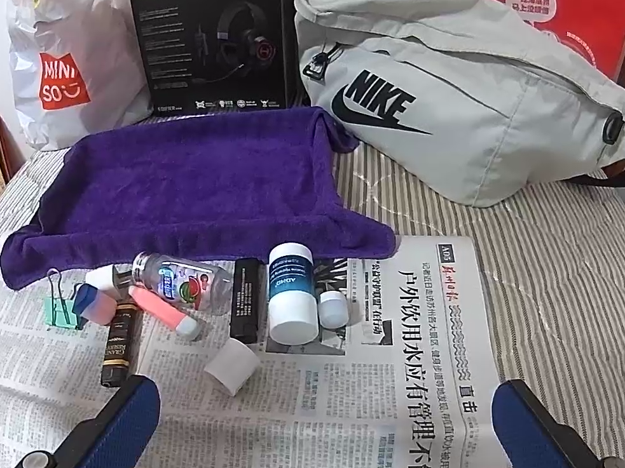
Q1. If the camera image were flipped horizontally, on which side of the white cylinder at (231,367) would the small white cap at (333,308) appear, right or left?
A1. Left.

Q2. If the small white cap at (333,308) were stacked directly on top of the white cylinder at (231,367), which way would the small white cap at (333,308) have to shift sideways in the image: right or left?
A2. Left.

